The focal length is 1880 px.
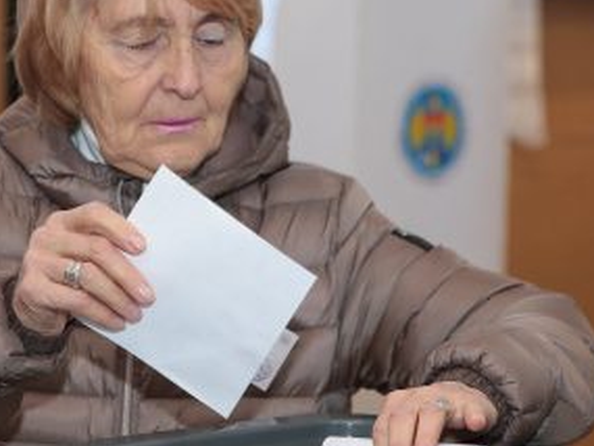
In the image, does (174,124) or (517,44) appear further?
(517,44)

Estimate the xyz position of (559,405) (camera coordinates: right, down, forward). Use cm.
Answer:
(22, 15, 159)

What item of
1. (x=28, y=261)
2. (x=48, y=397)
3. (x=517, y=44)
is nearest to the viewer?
(x=28, y=261)

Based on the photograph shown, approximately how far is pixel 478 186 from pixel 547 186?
1761mm

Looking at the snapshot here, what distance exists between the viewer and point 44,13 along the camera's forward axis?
5.75 feet

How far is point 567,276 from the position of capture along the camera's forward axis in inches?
216

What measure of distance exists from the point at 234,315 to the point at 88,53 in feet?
1.35

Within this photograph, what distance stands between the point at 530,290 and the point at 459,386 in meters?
0.31

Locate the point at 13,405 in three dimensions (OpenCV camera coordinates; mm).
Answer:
(-229, 148, 1518)

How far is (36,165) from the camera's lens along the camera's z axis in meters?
1.73

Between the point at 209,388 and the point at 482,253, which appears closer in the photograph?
the point at 209,388

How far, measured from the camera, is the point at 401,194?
11.6 ft

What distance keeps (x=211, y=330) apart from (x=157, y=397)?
12.1 inches

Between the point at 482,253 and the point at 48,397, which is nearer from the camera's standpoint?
the point at 48,397

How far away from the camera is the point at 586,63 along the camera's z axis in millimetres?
5442

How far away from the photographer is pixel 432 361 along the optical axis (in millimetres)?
1564

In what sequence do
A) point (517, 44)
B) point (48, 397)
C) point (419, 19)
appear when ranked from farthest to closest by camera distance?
1. point (517, 44)
2. point (419, 19)
3. point (48, 397)

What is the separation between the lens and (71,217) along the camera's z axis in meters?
1.36

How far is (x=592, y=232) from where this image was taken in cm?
553

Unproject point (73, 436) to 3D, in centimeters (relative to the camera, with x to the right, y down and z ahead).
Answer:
(-20, 19, 167)

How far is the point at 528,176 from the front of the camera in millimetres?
5352

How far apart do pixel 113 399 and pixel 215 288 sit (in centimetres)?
33
